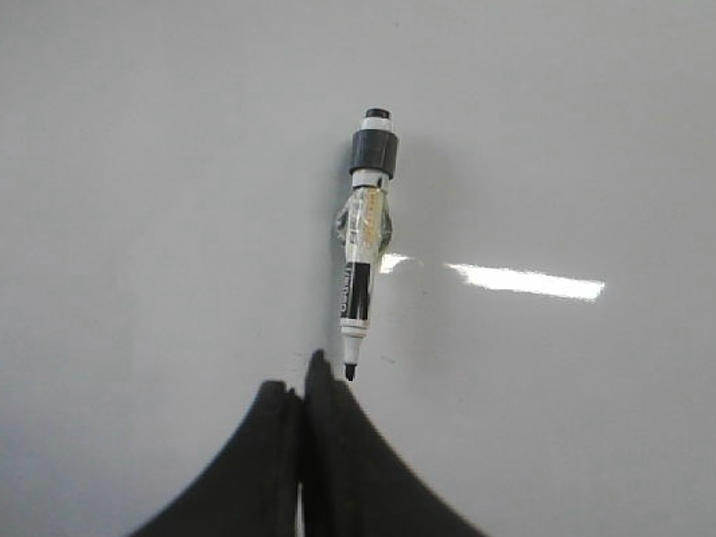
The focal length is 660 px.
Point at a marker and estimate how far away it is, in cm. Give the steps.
Pixel: (364, 218)
Opposite edges: (353, 379), (373, 109)
Apparent span = √((373 − 353)² + (379 − 109)²) = 271 px
Real span ≈ 14.1 cm
Distance from the camera = focal length × real span / apparent span = 660 × 14.1 / 271 = 34.3 cm
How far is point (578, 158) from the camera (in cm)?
36.0
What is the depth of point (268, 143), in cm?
37.1
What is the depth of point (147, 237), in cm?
37.2
